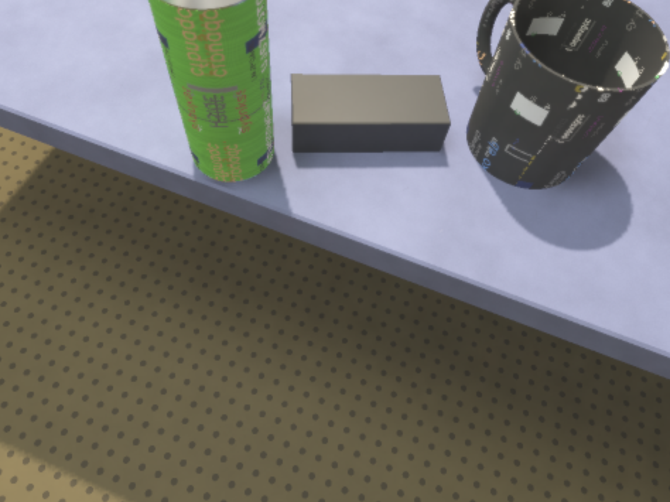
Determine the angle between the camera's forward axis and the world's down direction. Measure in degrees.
27 degrees

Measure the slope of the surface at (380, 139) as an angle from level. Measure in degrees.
90 degrees

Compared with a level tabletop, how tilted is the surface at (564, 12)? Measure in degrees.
88 degrees

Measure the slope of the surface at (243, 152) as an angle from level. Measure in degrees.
90 degrees

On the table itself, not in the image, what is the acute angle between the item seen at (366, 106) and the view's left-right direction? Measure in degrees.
4 degrees

